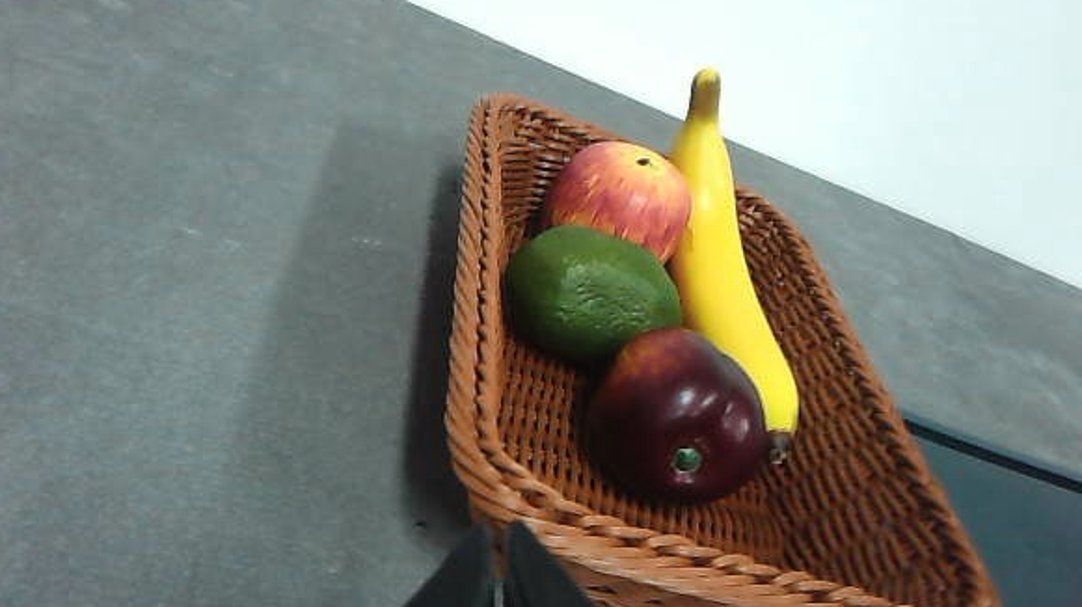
**Find the true width of the glossy dark maroon plum. Measure in cm. Roughly is fine.**
6 cm

**Of the yellow banana and the glossy dark maroon plum, which is a longer way from the camera?**
The yellow banana

